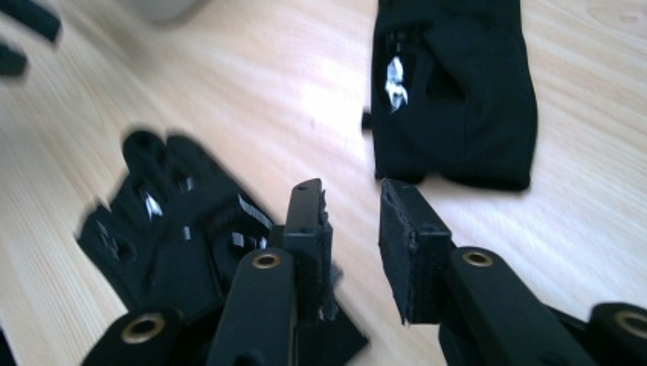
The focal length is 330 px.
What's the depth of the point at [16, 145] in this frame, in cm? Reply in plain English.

The point at [16, 145] appears at a camera distance of 27.5 cm.

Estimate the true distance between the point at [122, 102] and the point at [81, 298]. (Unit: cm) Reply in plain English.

The estimated distance from the point at [81, 298] to the point at [122, 102] is 15.3 cm.

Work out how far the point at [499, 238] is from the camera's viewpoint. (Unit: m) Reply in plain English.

The camera is separated from the point at [499, 238] by 0.176 m.

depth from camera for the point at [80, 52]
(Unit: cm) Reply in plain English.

The estimated depth of the point at [80, 52] from the camera is 30.8 cm.

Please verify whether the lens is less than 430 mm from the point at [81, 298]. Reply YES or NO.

YES

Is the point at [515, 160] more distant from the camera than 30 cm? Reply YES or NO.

NO

